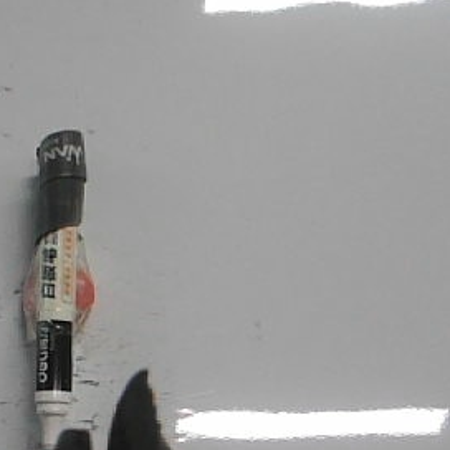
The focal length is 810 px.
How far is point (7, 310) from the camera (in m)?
0.346
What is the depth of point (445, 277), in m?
0.348
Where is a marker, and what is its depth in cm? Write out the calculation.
Pixel: (58, 288)
Edge pixels: (23, 292), (93, 292)
Size in the image = 93 − 23 = 70 px
Actual size ≈ 2.9 cm
Depth = focal length × actual size ÷ size in the image = 810 × 2.9 ÷ 70 = 33.6 cm
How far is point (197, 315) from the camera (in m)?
0.346
